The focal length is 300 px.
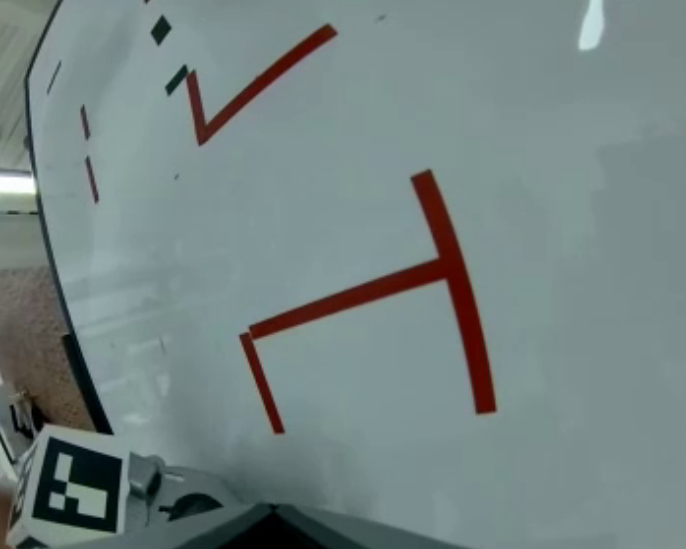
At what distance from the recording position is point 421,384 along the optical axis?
0.15 metres

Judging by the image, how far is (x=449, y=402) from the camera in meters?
0.15

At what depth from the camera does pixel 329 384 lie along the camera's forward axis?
177 millimetres

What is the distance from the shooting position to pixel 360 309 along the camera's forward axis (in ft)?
0.55

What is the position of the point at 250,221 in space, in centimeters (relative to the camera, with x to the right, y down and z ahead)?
(-5.9, -3.6, 19.1)

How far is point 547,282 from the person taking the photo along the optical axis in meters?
0.13

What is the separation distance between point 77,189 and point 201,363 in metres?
0.29

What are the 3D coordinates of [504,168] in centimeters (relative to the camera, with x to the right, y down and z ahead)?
(7.4, -5.0, 13.6)

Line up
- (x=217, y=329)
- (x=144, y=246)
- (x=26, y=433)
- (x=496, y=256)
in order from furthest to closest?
1. (x=26, y=433)
2. (x=144, y=246)
3. (x=217, y=329)
4. (x=496, y=256)

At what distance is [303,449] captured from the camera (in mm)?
188

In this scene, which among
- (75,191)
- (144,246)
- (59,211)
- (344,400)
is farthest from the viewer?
(59,211)

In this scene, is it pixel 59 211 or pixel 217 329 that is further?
pixel 59 211

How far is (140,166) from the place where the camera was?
0.764 feet

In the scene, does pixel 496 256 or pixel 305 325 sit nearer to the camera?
pixel 496 256

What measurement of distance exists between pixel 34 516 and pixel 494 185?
0.910 ft

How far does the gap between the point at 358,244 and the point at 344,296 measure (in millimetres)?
29

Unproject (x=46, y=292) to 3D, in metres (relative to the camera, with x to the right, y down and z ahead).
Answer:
(-4.284, -0.021, 3.078)

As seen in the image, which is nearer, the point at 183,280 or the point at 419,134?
the point at 419,134

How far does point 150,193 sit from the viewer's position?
0.755 feet

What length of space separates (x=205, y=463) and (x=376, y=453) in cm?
19.4

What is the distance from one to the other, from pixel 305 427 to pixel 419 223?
0.15 m

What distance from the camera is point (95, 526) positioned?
0.09 m

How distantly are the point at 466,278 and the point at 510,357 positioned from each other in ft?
0.14
